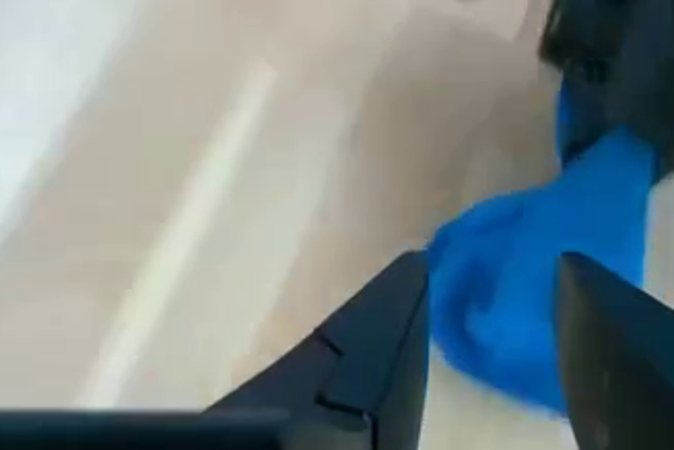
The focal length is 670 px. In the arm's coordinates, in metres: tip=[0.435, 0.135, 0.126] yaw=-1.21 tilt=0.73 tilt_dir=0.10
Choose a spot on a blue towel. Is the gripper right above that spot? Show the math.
Blue towel: at (536, 290)
Where the gripper would land: (383, 354)
Offset right in the image ≈ 0.044 m
Offset up in the image ≈ 0.018 m
Image right, in the arm's axes = (cos(yaw), sin(yaw)) = (cos(-1.21), sin(-1.21)) = (0.353, -0.936)
Image up, in the arm's axes = (-sin(yaw), cos(yaw)) = (0.936, 0.353)
Move = offset right · image right + offset up · image up = 0.044 · (0.353, -0.936) + 0.018 · (0.936, 0.353) = (0.032, -0.035) m
Goal = tip + move = (0.435, 0.135) + (0.032, -0.035) = (0.467, 0.100) m
Distance to move = √(0.032² + (-0.035)²) = 0.047 m
Lined up (within 0.02 m)? 0.047 ≥ 0.02, so no
